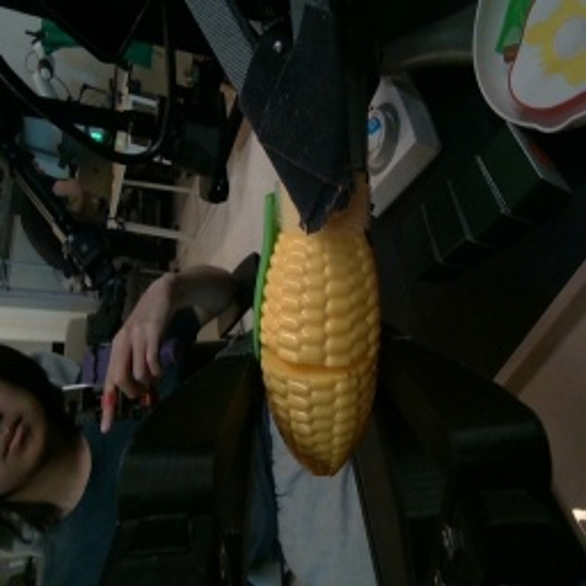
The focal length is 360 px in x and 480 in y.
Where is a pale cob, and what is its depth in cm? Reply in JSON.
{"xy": [321, 330], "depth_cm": 9.2}
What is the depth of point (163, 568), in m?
0.065
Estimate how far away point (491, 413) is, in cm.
7.7
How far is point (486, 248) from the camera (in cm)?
23.1
